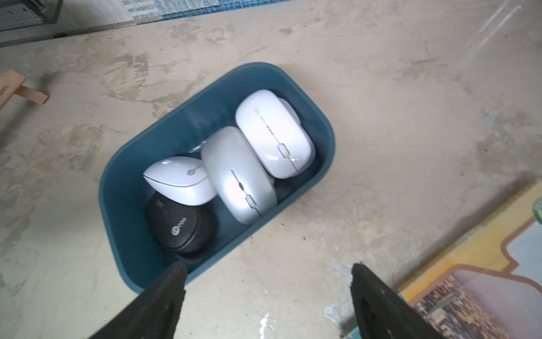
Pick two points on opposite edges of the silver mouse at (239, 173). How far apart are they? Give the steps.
Real span: about 5.7 cm
Edges: (216, 189), (259, 161)
Apparent span = sqrt((259 - 216)^2 + (189 - 161)^2) = 51 px
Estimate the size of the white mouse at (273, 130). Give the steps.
Real span: about 10.6 cm
Edges: (250, 94), (300, 172)
Apparent span = sqrt((300 - 250)^2 + (172 - 94)^2) = 93 px
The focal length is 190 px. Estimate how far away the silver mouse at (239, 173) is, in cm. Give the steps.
Depth = focal length * real span / apparent span = 190 * 5.7 / 51 = 21.2 cm
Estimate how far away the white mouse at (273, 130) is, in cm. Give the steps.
Depth = focal length * real span / apparent span = 190 * 10.6 / 93 = 21.7 cm
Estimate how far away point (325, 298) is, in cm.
20.4
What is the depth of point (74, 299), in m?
0.245
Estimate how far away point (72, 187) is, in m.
0.299
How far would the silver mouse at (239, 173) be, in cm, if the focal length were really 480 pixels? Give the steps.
Depth = focal length * real span / apparent span = 480 * 5.7 / 51 = 53.6 cm
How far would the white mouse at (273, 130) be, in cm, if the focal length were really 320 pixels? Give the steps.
Depth = focal length * real span / apparent span = 320 * 10.6 / 93 = 36.5 cm
